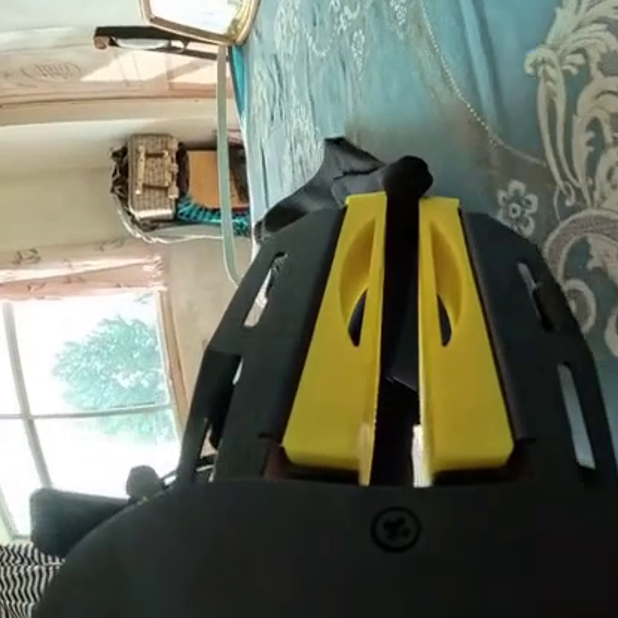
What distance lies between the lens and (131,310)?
384.7 centimetres

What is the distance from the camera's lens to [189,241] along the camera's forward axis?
3.641m

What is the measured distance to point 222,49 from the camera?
1.370 m

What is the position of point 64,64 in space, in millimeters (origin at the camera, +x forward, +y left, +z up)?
(1765, 1340, 1140)

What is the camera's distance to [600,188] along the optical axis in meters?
0.179

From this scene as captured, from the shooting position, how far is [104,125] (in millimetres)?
2510

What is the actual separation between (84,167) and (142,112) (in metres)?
1.305

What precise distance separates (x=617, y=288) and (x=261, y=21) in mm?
1270

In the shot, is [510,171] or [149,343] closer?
[510,171]

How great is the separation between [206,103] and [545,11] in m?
2.754

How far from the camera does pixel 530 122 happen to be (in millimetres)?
218

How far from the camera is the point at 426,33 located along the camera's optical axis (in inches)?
12.23

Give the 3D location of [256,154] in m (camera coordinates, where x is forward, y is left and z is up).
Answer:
(1.261, 0.177, 0.475)

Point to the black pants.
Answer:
(334, 183)

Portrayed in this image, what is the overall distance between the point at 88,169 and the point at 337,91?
3589mm

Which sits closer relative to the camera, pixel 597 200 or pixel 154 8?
pixel 597 200

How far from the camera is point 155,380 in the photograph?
4.045 meters

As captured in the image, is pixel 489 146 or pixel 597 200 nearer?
pixel 597 200
